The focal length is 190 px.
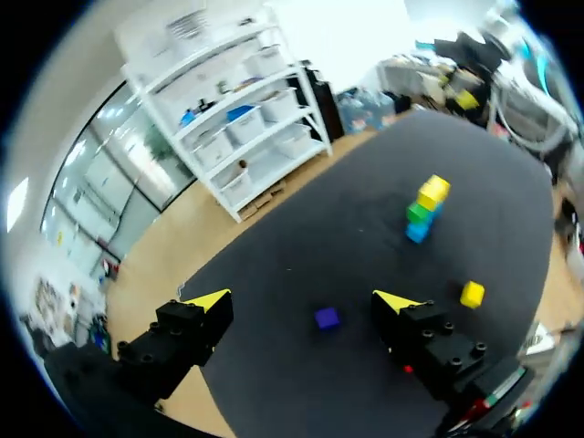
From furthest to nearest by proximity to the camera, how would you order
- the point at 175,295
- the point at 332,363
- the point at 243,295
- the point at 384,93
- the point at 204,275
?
1. the point at 384,93
2. the point at 175,295
3. the point at 204,275
4. the point at 243,295
5. the point at 332,363

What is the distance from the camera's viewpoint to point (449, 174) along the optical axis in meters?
0.379

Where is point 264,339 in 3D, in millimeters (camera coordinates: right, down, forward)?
(-70, 222, 312)

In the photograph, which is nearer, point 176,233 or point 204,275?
point 204,275

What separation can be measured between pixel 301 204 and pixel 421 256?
1.030ft

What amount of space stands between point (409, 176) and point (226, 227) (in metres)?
1.659

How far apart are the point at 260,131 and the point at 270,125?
0.121 meters

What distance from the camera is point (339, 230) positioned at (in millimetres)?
407

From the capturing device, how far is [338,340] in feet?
0.891

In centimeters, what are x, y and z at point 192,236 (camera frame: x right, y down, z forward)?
(-118.6, 15.3, 187.5)

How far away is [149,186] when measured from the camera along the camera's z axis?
92.06 inches

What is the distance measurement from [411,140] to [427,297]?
49.2 centimetres

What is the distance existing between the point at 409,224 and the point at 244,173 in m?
1.385

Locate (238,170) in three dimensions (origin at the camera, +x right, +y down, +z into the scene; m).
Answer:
(-0.507, -0.430, 1.469)

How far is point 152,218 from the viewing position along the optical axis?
2613 millimetres

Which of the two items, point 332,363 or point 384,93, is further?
point 384,93

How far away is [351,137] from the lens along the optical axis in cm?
193.9

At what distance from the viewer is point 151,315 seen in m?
1.394

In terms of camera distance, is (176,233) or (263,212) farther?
(176,233)

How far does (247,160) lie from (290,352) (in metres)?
1.966

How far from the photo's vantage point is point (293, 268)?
15.34 inches

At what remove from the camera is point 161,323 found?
6.0 centimetres

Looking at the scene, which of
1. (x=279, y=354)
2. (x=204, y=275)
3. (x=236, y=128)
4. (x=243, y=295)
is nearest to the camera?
(x=279, y=354)
